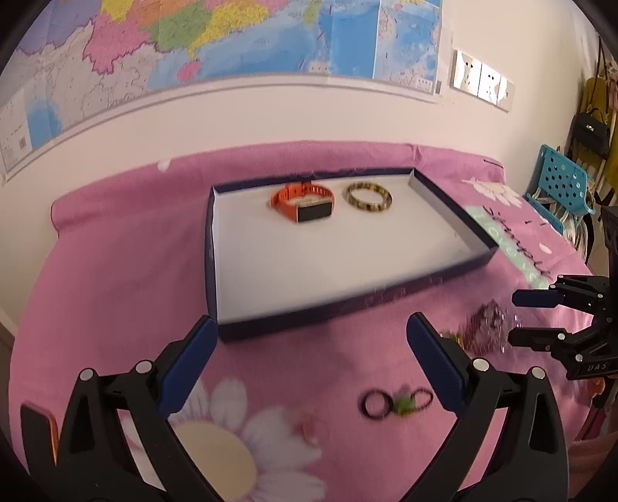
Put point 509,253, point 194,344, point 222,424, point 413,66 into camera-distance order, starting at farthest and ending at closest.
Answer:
1. point 413,66
2. point 509,253
3. point 222,424
4. point 194,344

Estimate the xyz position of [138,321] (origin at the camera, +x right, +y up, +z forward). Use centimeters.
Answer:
(-15.1, -6.3, 16.0)

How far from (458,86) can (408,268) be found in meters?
0.41

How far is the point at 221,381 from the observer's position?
0.449 ft

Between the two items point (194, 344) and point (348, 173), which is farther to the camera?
point (348, 173)

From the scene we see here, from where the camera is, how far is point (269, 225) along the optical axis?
0.26 meters

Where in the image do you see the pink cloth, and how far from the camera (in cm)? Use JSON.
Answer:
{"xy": [116, 270], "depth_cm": 19.6}

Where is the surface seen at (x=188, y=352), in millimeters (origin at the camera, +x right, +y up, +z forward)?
(-48, -40, 77)

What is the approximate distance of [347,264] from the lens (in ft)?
0.73

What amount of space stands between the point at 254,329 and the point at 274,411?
0.06m

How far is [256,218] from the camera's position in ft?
0.86

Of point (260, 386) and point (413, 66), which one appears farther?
point (413, 66)

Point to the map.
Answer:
[193, 46]

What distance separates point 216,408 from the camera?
122 mm

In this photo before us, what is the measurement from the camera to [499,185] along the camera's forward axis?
42.5 cm

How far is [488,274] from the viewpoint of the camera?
0.22 metres

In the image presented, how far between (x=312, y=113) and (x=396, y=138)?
6.65 inches

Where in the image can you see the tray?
[216, 247]

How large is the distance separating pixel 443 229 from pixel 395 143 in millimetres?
210

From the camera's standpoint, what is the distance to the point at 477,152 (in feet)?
1.49
